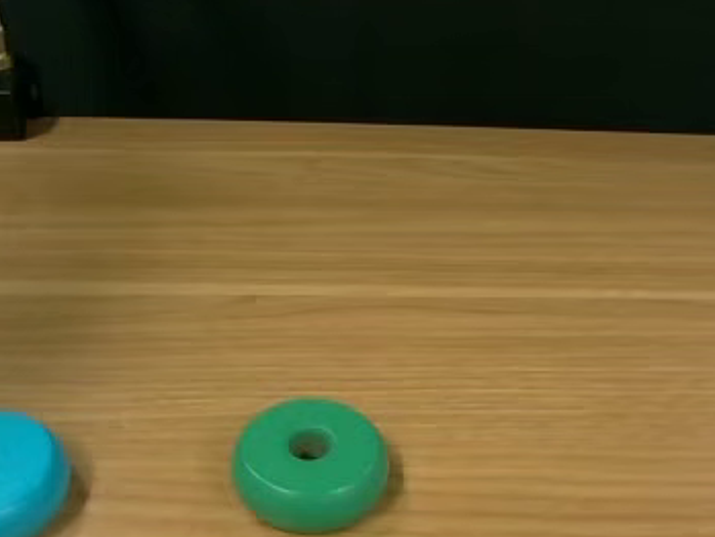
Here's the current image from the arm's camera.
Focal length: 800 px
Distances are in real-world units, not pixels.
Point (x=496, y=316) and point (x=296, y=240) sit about 128 mm from each other.
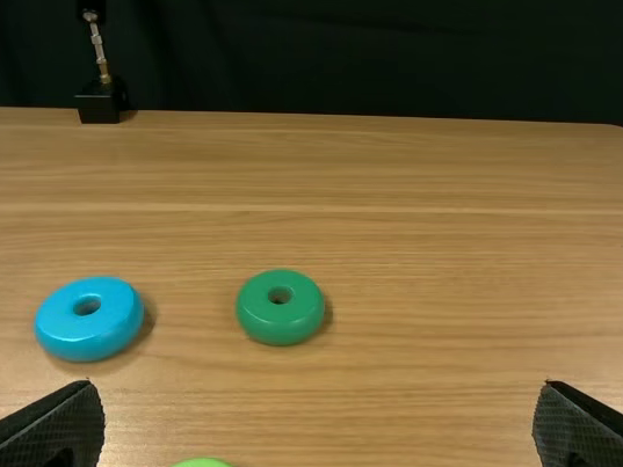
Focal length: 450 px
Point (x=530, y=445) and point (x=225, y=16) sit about 626 mm from each other.
